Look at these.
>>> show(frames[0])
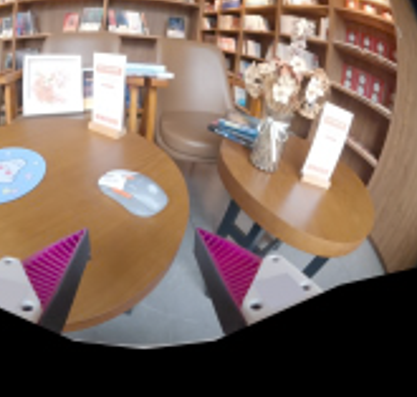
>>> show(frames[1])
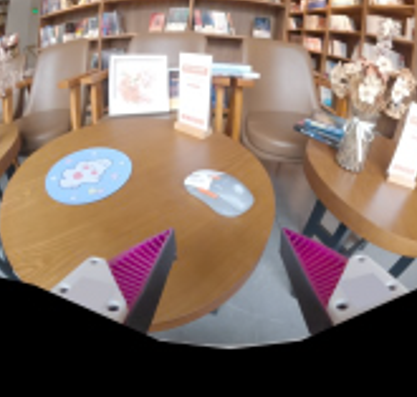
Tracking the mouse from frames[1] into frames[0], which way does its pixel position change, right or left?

left

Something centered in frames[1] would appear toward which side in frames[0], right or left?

left

